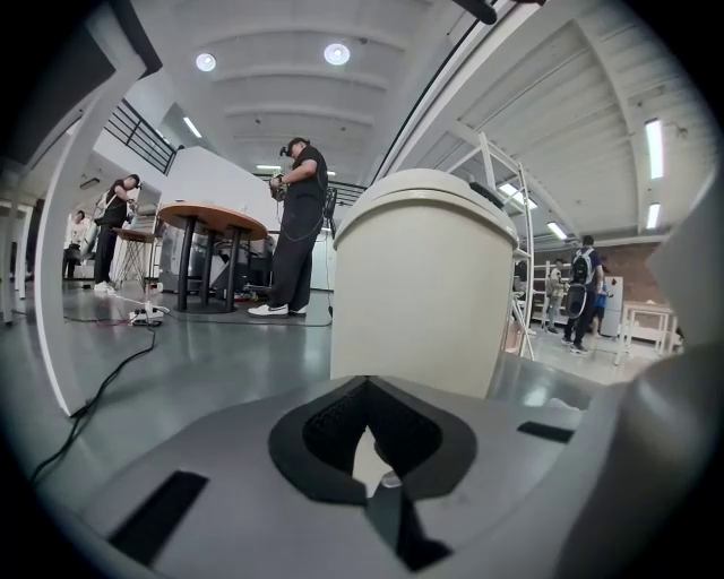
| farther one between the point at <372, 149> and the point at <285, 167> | The point at <285, 167>. |
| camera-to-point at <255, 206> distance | 3.11 metres. |
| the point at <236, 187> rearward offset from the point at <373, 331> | 2.80 metres. |
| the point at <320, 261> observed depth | 5.88 metres. |
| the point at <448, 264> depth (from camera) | 0.13 metres. |
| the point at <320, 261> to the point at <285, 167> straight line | 4.93 metres. |
